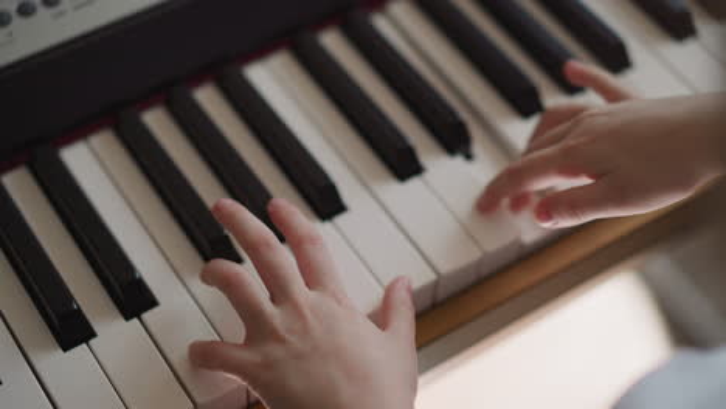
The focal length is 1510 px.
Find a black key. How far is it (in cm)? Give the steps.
Location: (92, 236)
Edge pixels: (36, 151), (143, 312)
Span in pixels = sqrt((143 - 36)**2 + (312 - 151)**2) = 193 px
True span ~ 8.6 cm
Distance from the camera = focal length * true span / span in pixels = 1510 * 8.6 / 193 = 67.3 cm
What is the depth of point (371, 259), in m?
0.673
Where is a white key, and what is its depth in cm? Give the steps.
Location: (414, 188)
Edge pixels: (337, 30), (461, 281)
Span in pixels = sqrt((461 - 337)**2 + (281 - 30)**2) = 280 px
True span ~ 12.8 cm
Distance from the camera = focal length * true span / span in pixels = 1510 * 12.8 / 280 = 69.0 cm
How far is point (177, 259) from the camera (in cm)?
67.0
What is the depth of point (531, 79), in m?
0.733
